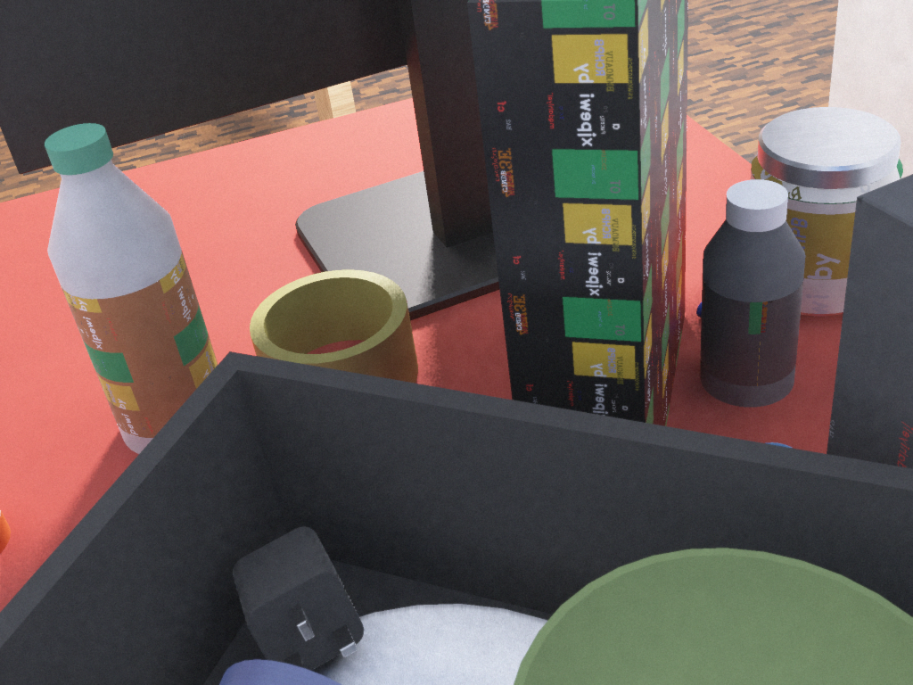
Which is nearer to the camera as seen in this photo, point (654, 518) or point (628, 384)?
point (654, 518)

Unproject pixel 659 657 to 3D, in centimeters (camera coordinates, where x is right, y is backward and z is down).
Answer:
(6.8, -36.1, 10.5)

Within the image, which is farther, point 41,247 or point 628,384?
point 41,247

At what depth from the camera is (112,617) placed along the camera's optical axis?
16.58 inches

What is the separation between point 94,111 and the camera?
24.75 inches

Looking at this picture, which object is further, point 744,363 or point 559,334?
point 744,363

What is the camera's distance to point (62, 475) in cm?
61.8

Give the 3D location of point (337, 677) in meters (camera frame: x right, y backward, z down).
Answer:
(-0.051, -0.463, 0.143)

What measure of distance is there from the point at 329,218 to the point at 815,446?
15.46 inches

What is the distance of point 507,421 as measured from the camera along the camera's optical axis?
431 millimetres

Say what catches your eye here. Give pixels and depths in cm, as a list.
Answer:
- bottle (126, 285): 55.3 cm

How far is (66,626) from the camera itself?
0.397m

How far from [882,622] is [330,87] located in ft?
6.061

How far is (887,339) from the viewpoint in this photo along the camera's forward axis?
1.322 ft

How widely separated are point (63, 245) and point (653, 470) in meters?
0.319

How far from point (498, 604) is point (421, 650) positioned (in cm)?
5.2

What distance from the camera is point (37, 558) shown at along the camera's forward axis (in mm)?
568

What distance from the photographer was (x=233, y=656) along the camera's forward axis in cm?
49.8
